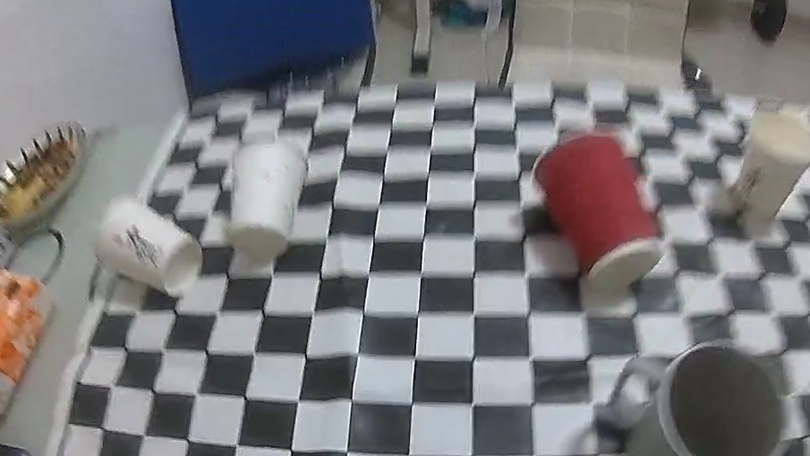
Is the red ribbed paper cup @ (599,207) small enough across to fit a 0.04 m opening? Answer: no
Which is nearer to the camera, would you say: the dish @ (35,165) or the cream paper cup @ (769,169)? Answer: cream paper cup
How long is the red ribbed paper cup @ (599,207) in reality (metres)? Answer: 0.128
